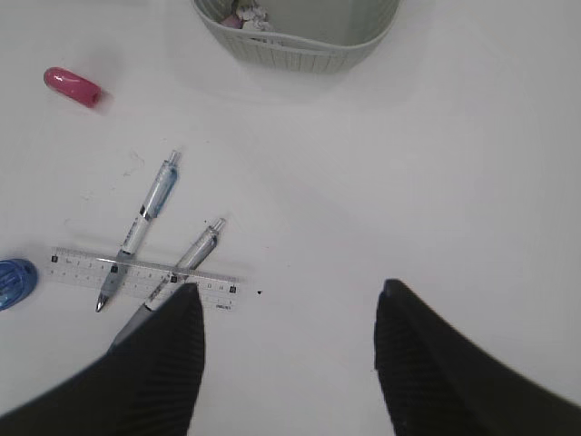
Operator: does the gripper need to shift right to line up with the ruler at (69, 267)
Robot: nope
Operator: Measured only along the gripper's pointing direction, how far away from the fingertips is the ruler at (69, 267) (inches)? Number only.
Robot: 8.8
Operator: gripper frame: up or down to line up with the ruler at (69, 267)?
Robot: down
